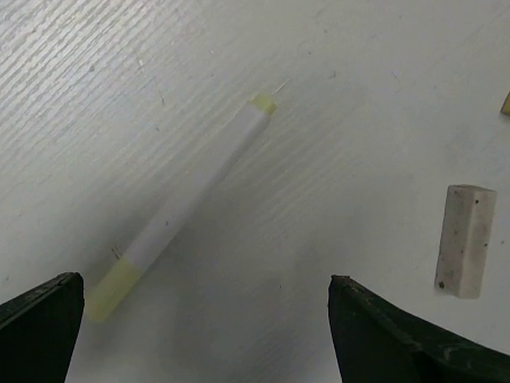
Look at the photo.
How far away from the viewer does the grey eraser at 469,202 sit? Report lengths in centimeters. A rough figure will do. 21 cm
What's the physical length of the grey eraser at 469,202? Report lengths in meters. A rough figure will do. 0.05 m
